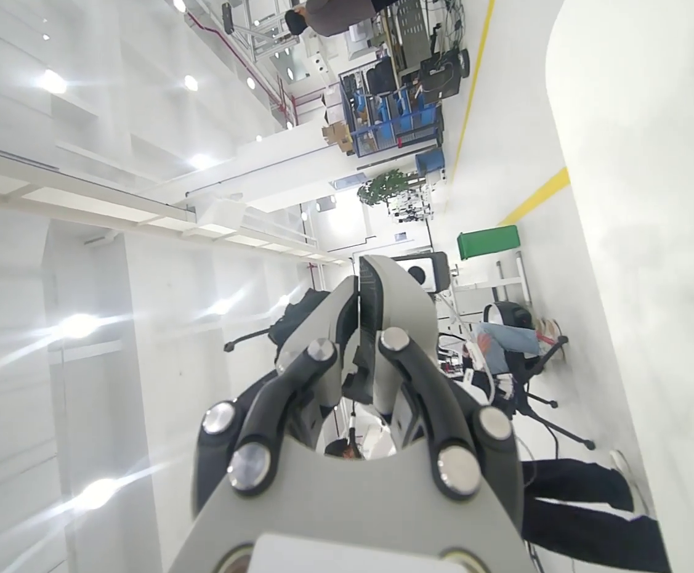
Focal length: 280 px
Camera-to-spot at (428, 158) range? Measure in m. Leave out the unit.
4.99
Is it the spot at (58, 413) or the spot at (168, 471) that's closer to the camera?
spot at (58, 413)
Seen from the camera, which is farther off, the spot at (196, 260) or the spot at (452, 307)?
spot at (196, 260)
Camera-to-spot at (374, 21) range? Measure in m. Leave out the unit.
3.08
What's the distance from my viewpoint to the spot at (240, 416)? Measure in m. Leave out the unit.
0.08
